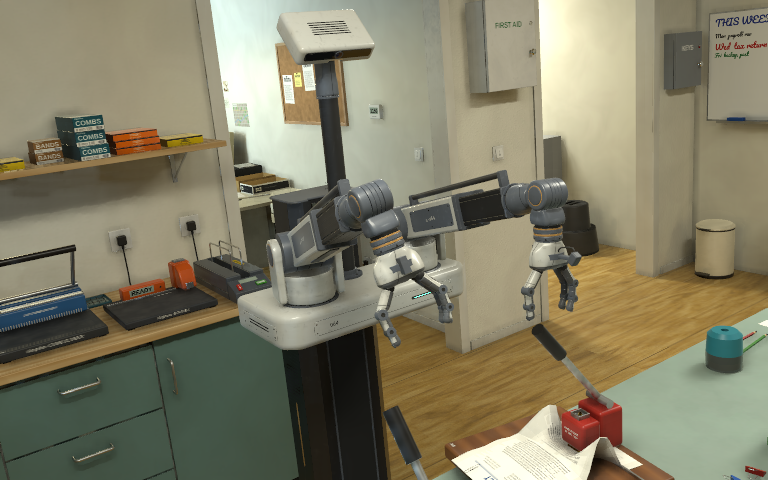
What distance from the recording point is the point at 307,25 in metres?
1.762

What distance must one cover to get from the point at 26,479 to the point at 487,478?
63.87 inches

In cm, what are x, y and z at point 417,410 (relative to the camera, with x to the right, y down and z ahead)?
(16.3, 83.1, 346.4)

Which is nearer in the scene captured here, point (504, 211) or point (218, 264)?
point (504, 211)

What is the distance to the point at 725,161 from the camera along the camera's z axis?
4.936m

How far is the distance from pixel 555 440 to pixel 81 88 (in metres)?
2.191

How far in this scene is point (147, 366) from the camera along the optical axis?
2.398 metres

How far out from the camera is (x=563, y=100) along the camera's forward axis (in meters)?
5.975

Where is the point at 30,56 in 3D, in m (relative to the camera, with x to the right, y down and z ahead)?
(-1.282, -0.665, 2.578)

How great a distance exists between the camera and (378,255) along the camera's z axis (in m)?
1.265

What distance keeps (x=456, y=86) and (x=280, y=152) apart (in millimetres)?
2312

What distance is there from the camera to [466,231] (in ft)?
12.959

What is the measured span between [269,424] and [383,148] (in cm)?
226.8

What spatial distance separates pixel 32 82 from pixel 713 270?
4.287 meters

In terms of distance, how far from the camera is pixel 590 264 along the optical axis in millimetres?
5467

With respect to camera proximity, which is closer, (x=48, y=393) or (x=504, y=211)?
(x=504, y=211)

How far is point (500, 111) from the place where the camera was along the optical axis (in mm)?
3961

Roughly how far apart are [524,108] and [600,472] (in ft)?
9.906

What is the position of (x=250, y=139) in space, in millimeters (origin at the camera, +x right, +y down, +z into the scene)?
(-1150, -866, 6126)

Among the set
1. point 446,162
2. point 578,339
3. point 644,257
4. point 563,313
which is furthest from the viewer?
point 644,257

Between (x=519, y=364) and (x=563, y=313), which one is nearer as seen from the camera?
(x=519, y=364)

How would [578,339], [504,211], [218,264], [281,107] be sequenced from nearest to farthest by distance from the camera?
[504,211] < [218,264] < [578,339] < [281,107]

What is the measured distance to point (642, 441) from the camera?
1468mm
